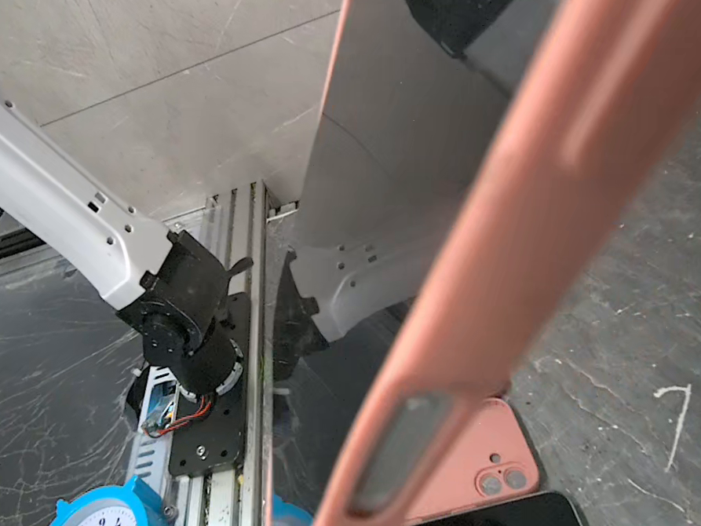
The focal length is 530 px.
1. Check which of the spot at pixel (272, 264) and the spot at pixel (559, 404) is farther from the camera.
spot at pixel (272, 264)
2. Compute the depth of the spot at pixel (208, 500) in camera coordinates. Measure in centimeters. Digits only.
43.8
3. Report the depth value at the spot at pixel (63, 452). Measure in centimeters. Digits only.
50.1
4. How far from the camera would you say the spot at pixel (184, 262) is in centimeters? Digits only.
43.2
5. At what distance from the camera does the spot at pixel (142, 451) appear in centimeters? Digits only.
48.1
